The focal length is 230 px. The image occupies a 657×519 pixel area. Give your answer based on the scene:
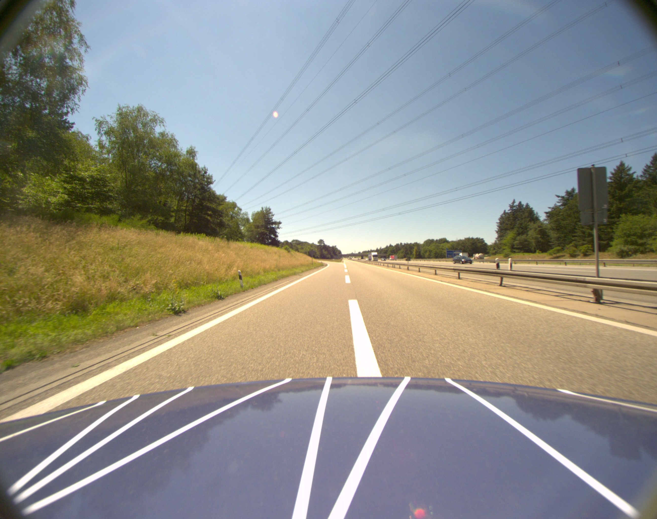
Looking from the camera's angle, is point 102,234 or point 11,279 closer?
point 11,279

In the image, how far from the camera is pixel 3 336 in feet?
14.8

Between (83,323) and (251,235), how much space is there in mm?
48180

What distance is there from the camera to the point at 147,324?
585 centimetres

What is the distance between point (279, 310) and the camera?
7671mm

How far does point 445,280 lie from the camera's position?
14822 mm

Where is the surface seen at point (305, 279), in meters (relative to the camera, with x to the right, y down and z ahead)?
(-1.98, 1.42, 18.43)

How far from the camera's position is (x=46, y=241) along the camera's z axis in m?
7.68

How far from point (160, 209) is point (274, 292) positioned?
17.2 metres

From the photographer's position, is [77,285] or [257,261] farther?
[257,261]

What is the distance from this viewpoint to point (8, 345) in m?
4.32

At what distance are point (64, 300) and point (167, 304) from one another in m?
2.27

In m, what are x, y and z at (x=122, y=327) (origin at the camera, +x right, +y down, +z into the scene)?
(-4.90, 1.53, 5.45)

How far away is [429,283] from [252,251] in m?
19.7

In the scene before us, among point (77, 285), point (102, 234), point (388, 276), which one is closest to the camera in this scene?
point (77, 285)

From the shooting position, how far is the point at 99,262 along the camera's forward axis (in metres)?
8.43

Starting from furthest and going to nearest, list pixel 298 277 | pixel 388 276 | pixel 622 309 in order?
pixel 298 277 → pixel 388 276 → pixel 622 309

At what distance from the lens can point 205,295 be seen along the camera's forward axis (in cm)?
961

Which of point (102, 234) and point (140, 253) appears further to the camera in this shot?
point (102, 234)

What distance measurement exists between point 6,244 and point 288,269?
21327 mm

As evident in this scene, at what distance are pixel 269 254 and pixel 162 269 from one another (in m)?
21.3

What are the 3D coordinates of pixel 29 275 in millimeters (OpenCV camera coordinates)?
(-8103, 352, 6231)

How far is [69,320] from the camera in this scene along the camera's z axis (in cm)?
574
